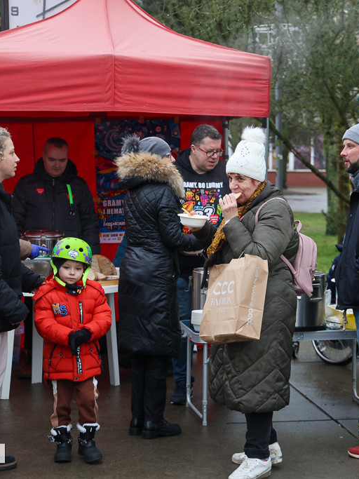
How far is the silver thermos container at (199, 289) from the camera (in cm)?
513.3
